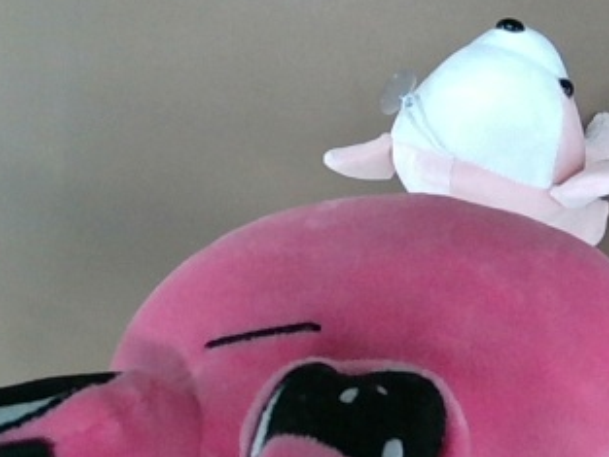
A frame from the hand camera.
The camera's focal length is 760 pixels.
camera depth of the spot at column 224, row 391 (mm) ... 188
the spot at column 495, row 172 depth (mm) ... 369
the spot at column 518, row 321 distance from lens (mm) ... 193
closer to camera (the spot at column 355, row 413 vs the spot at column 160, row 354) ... spot at column 355, row 413
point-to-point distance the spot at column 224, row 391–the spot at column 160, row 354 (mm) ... 23
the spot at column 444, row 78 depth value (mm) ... 384
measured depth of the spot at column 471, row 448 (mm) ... 173
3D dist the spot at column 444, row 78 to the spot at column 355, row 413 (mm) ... 270
